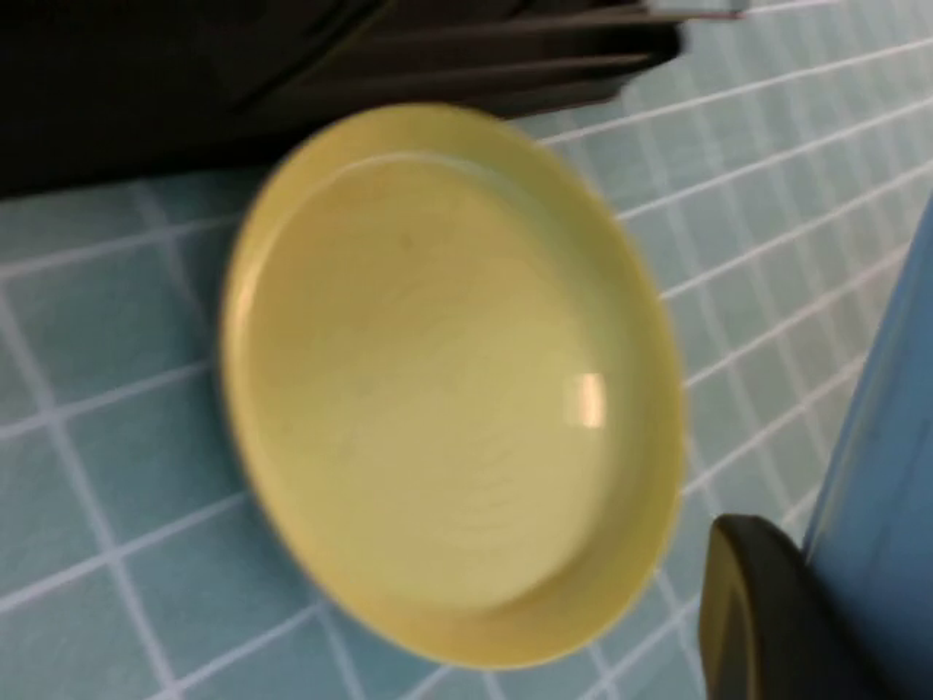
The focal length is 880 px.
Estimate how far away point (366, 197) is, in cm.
30.9
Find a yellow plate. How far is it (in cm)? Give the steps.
Location: (445, 379)
Opposite edges: (320, 133), (587, 640)
Size in the image = √((587 - 320)² + (640 - 133)²) = 573 px
Actual size ≈ 20.1 cm
Depth = focal length × actual size / size in the image = 880 × 20.1 / 573 = 30.9 cm
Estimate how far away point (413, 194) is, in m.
0.323
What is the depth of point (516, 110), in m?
0.364
